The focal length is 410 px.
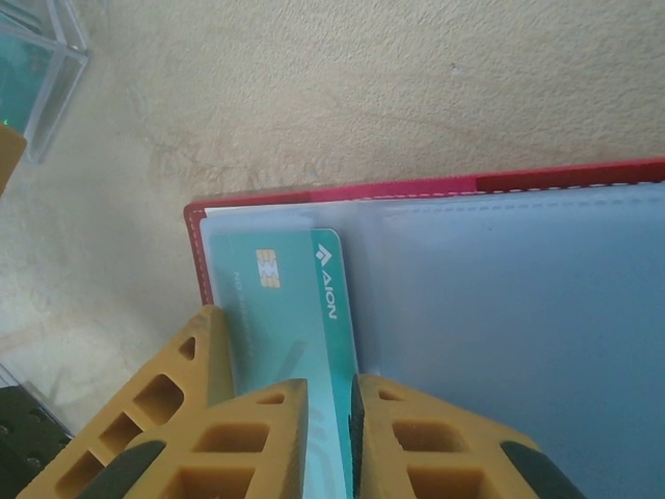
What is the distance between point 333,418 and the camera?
117 mm

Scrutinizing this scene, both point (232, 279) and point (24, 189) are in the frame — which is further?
point (24, 189)

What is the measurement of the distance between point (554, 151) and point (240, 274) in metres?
0.088

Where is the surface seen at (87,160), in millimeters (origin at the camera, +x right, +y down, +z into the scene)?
(-111, -40, 186)

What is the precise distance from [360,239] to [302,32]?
5.0cm

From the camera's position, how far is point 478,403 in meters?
0.088

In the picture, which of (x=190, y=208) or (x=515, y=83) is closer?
(x=515, y=83)

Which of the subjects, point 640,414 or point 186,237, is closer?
point 640,414

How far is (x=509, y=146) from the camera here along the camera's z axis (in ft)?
0.242

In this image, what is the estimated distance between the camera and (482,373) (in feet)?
0.278

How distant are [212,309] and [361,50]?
82 mm

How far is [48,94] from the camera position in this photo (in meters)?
0.180

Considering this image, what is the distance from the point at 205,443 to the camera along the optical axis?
68 mm

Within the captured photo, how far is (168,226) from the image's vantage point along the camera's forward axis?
0.157 m

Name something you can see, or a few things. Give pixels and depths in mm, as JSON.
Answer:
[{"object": "open card holder", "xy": [499, 301], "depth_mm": 78}]

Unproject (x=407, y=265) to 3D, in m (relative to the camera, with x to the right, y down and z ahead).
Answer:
(0.017, 0.004, 0.088)

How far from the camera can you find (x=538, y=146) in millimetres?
71

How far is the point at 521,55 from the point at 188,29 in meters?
0.095
